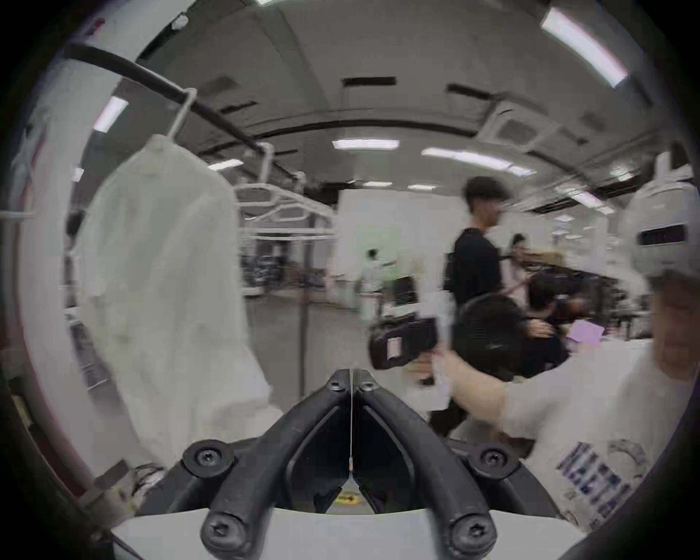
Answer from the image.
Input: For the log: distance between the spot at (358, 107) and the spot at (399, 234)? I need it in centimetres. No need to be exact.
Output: around 257 centimetres
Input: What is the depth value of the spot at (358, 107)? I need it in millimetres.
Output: around 2887 millimetres
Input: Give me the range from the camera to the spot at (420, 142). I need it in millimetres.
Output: around 3268 millimetres
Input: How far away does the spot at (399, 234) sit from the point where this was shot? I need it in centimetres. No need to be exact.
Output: around 381 centimetres
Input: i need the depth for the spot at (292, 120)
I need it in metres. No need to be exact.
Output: around 3.37 metres
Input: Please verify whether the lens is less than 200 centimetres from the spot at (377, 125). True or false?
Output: false
